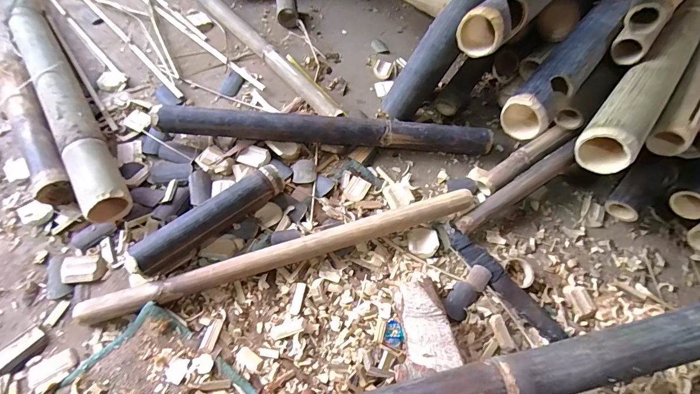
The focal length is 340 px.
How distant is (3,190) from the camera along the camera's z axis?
23.80 inches

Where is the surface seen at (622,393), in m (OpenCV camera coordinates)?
(0.408, 0.295, 0.508)

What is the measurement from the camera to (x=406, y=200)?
642 mm

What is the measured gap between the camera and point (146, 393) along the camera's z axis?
47.0 cm

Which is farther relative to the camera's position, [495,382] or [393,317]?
[393,317]

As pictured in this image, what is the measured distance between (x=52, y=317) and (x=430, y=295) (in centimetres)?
57.2

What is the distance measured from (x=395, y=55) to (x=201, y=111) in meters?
0.490

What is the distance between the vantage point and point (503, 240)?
2.046 feet

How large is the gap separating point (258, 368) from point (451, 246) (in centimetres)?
37.2

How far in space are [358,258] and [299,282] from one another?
4.24 inches

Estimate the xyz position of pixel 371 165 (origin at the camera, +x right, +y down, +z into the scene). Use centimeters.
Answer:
(4.5, -6.5, 69.3)

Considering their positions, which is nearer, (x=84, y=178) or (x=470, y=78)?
(x=84, y=178)

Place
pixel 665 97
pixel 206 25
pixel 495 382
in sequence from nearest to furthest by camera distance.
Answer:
pixel 495 382, pixel 665 97, pixel 206 25

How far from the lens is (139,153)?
65.5 cm

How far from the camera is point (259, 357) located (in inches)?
20.04

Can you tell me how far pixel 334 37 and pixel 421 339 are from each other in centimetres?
73.7

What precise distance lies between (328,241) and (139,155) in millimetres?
414

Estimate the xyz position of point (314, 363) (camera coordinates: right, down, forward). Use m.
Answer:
(-0.053, 0.250, 0.511)

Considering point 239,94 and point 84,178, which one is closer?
point 84,178

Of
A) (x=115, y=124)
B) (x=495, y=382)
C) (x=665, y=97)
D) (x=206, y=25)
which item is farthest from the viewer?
(x=206, y=25)

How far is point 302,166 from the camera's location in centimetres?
66.3

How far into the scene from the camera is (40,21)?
0.730 m

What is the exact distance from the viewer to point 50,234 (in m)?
0.570
